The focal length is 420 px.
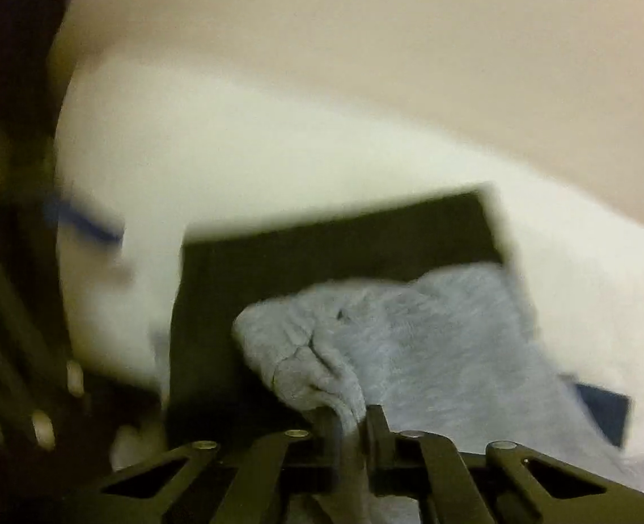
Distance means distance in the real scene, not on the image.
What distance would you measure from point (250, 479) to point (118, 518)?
0.026 meters

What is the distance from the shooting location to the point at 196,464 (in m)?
0.074

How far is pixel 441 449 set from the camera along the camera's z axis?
0.081 metres

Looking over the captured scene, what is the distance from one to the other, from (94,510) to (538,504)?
7.5 cm

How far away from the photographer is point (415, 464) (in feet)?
0.271

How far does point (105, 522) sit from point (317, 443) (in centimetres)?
5.1

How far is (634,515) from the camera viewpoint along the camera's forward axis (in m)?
0.046

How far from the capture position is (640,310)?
0.989 ft

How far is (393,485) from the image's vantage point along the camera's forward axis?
8.3cm

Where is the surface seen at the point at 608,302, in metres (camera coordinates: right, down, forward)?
(0.247, 0.029, 0.301)

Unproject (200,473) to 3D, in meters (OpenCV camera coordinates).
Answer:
(-0.024, 0.040, 0.071)

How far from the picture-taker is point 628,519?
45mm

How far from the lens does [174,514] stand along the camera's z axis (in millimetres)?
58
